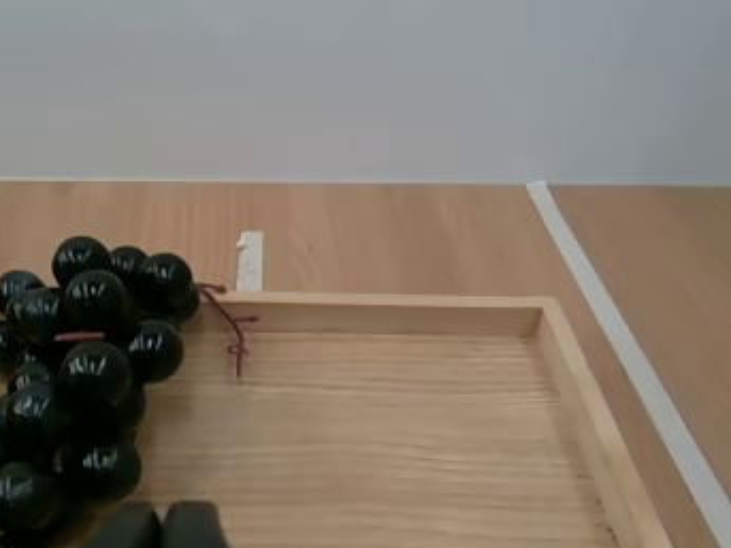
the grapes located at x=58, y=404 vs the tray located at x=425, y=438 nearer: the grapes
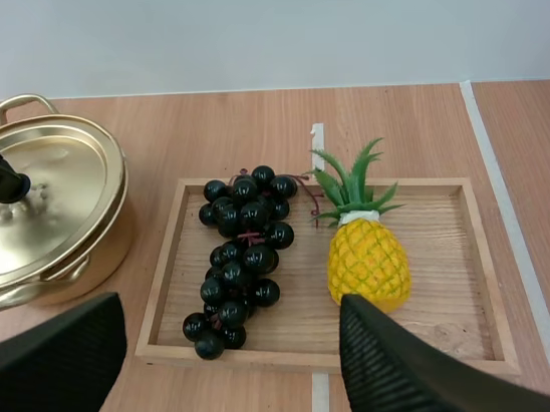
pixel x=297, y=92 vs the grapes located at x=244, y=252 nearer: the grapes located at x=244, y=252
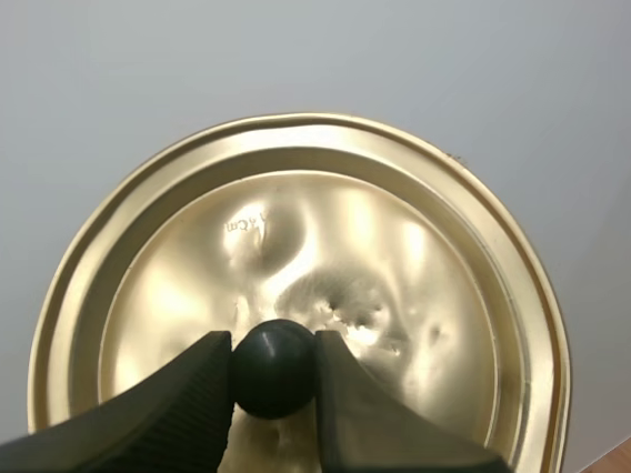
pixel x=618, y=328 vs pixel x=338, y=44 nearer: pixel x=338, y=44
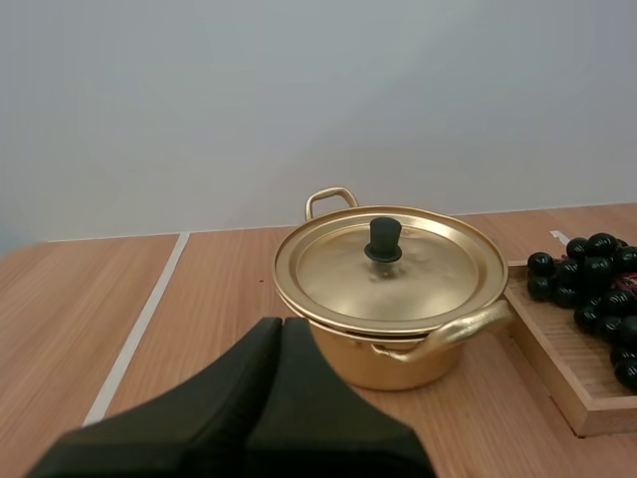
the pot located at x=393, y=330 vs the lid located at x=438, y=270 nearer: the pot
